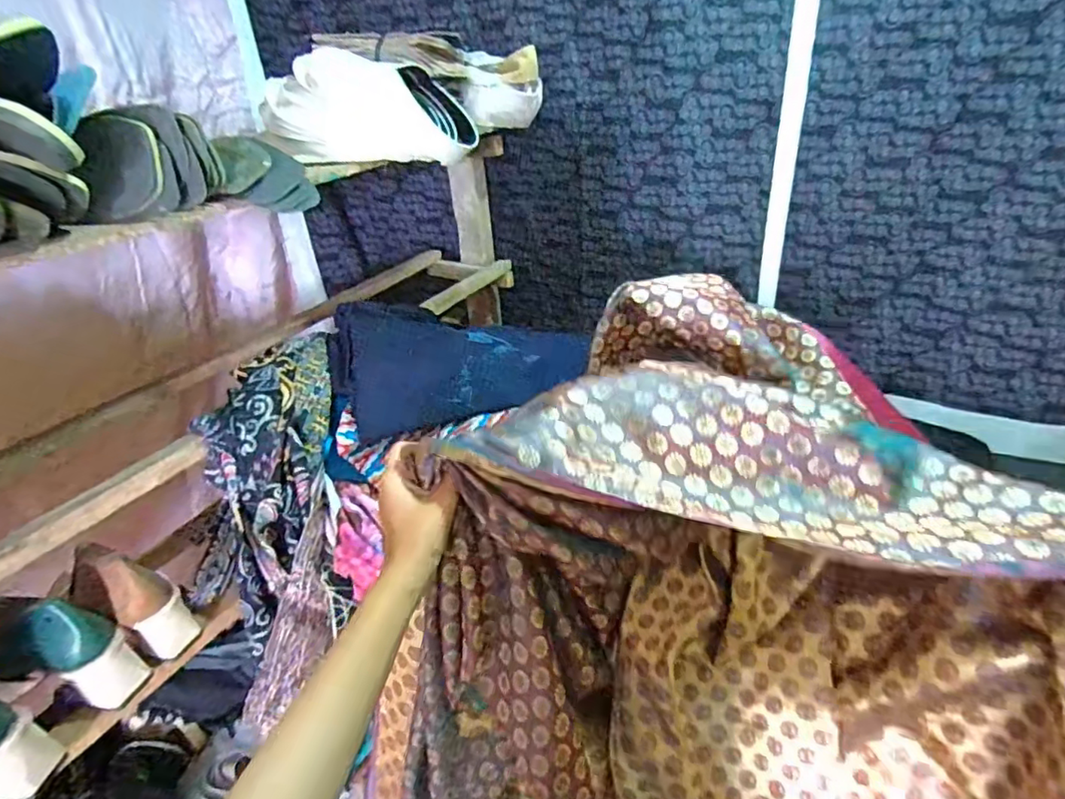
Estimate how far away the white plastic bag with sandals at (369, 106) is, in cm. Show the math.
Edges: (260, 114), (470, 117)
Real size ≈ 27.5 cm
Size in pixels = sqrt((470 - 260)^2 + (117 - 114)^2) = 210 px
Focal length ≈ 570 px
Distance = focal length * real size / size in pixels = 570 * 27.5 / 210 = 74.6 cm
